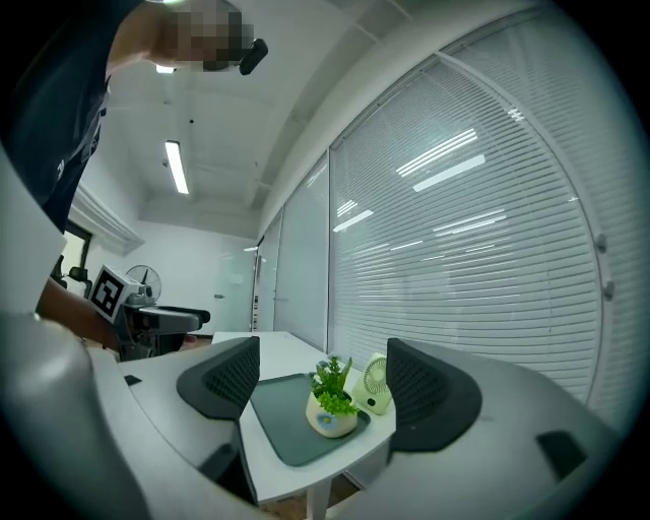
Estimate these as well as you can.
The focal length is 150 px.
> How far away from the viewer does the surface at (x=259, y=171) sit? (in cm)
197.5 centimetres
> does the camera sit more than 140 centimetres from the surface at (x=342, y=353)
no
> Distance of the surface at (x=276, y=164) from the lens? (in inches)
75.2 inches
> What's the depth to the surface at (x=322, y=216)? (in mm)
938 millimetres
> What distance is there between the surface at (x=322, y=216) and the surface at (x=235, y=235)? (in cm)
218.0 centimetres
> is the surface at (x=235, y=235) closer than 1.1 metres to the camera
no
